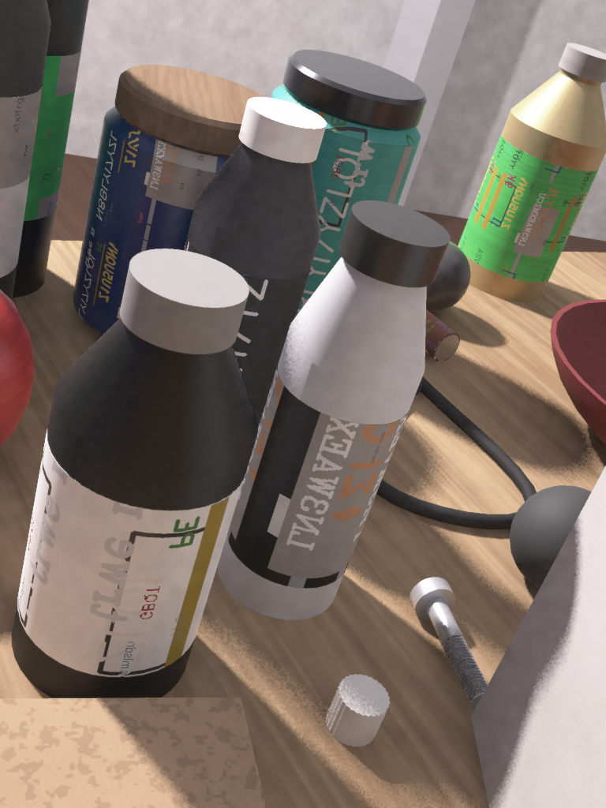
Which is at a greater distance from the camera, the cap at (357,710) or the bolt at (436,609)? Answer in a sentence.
Between the bolt at (436,609) and the cap at (357,710), the one that lies farther from the camera is the bolt.
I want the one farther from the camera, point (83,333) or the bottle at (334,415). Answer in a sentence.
As for point (83,333) and the bottle at (334,415), the farther away is point (83,333).
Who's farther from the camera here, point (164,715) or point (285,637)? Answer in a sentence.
Measured from the camera, the farther of point (164,715) and point (285,637) is point (285,637).
